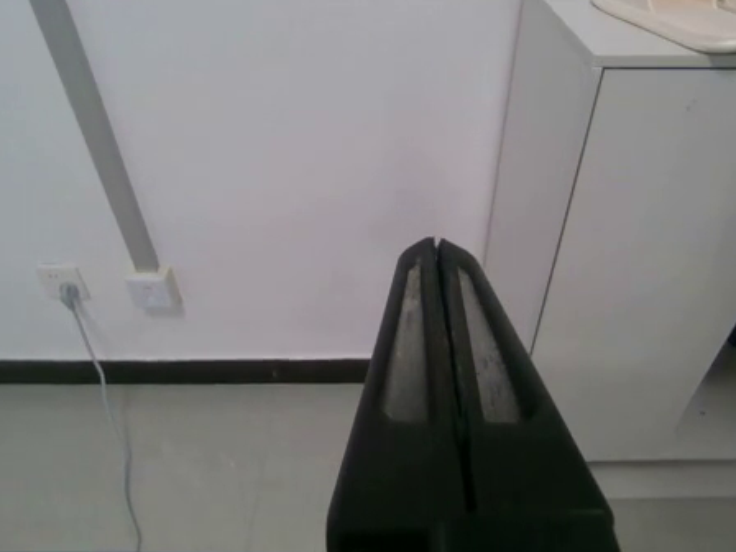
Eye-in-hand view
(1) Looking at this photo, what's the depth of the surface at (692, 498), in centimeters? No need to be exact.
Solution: 85 cm
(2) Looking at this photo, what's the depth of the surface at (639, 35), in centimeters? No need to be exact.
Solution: 41 cm
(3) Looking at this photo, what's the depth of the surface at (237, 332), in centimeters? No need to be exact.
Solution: 92 cm
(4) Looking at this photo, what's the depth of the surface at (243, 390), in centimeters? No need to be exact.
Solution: 98 cm
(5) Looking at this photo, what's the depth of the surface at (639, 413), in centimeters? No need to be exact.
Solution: 68 cm
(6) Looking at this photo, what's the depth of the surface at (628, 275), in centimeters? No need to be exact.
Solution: 52 cm
